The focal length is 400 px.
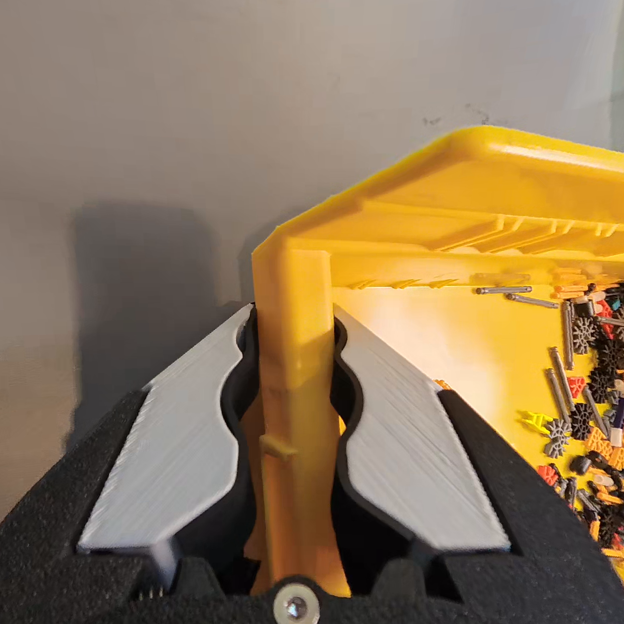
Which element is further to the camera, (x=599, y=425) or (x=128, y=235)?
(x=599, y=425)

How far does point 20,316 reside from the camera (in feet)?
0.404

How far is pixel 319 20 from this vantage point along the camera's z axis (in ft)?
0.606

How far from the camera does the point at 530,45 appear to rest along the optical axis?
9.88 inches

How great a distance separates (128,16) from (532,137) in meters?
0.141

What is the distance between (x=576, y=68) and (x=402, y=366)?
270mm

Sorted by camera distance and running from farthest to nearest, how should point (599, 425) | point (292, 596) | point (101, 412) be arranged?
point (599, 425), point (101, 412), point (292, 596)

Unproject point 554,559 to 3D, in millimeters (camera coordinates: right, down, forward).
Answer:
(37, 38, 59)

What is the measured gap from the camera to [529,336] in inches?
9.10

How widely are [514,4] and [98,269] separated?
26.4 centimetres

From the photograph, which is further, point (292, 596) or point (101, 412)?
point (101, 412)

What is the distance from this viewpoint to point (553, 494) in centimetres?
7.0

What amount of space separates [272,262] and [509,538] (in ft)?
0.278

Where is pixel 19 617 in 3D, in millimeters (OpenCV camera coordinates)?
(-40, 41, 48)

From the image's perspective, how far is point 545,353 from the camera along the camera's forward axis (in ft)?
0.777

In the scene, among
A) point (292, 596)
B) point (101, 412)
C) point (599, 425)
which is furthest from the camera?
point (599, 425)

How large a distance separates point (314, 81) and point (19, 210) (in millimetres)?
126

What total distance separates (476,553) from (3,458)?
0.135 meters

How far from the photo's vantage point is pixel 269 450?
0.116 metres

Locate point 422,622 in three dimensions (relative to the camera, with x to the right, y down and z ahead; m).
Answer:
(0.014, 0.039, 0.047)

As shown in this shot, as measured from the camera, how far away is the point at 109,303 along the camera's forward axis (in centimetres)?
13.6

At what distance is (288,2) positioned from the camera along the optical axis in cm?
17.8

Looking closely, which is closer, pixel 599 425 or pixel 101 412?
pixel 101 412
